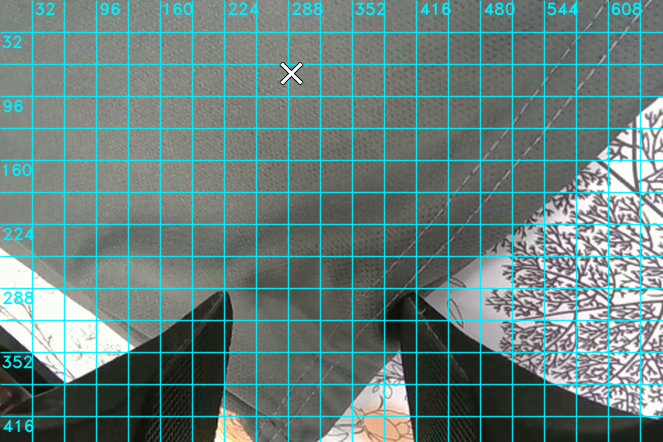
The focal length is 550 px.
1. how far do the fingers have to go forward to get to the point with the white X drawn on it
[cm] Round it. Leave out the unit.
4
